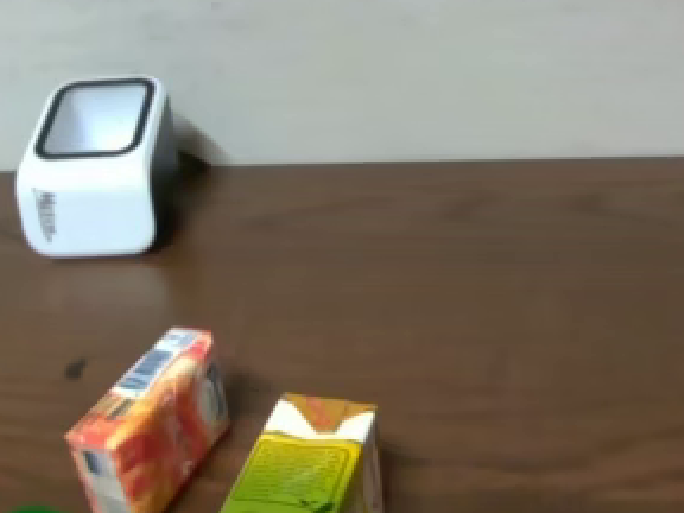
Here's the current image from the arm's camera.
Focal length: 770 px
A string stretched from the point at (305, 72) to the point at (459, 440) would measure 0.344 meters.
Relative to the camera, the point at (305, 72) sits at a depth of 0.590 meters.
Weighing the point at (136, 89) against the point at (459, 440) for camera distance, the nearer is the point at (459, 440).
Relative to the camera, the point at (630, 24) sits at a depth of 0.547 meters.
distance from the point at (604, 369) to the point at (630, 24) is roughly 0.290 meters
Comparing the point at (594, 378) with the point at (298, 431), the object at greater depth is the point at (594, 378).
